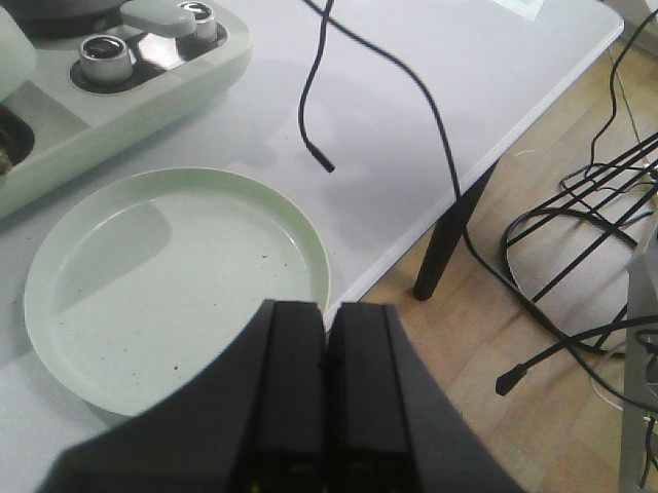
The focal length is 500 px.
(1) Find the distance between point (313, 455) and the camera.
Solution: About 7.0 centimeters.
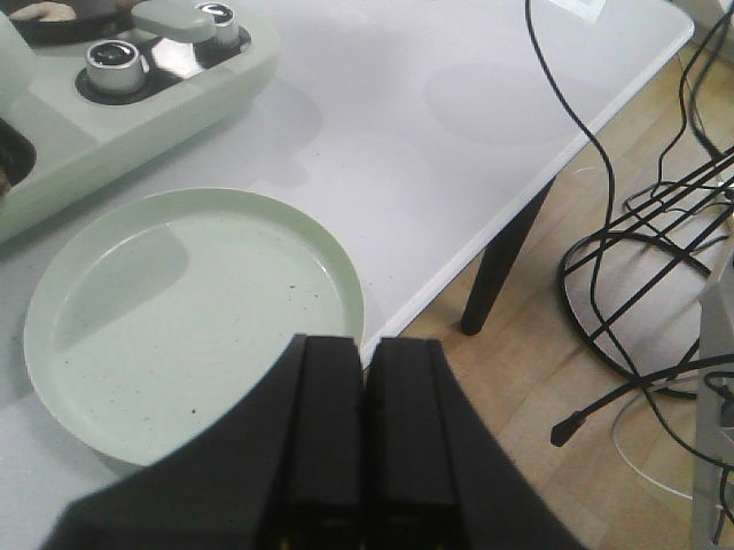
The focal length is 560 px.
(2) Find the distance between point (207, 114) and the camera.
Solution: About 39.8 centimeters.
